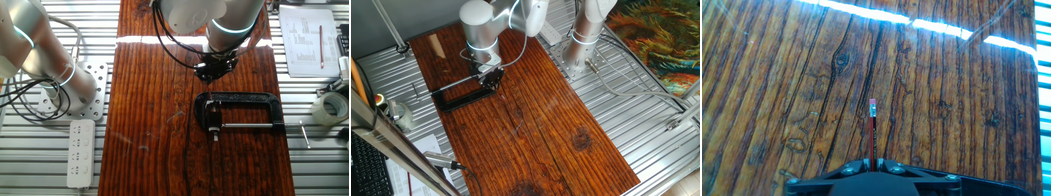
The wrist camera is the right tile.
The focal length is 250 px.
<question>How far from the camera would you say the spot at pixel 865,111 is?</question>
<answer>Around 36 centimetres.</answer>
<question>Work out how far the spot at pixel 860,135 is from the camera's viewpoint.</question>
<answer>About 35 centimetres.</answer>
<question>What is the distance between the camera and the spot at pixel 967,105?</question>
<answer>Its depth is about 38 centimetres.</answer>
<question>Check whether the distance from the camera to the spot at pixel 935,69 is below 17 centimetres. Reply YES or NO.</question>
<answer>NO</answer>
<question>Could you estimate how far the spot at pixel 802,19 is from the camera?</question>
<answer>Roughly 39 centimetres.</answer>
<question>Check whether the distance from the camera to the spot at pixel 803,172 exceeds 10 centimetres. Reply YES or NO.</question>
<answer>YES</answer>
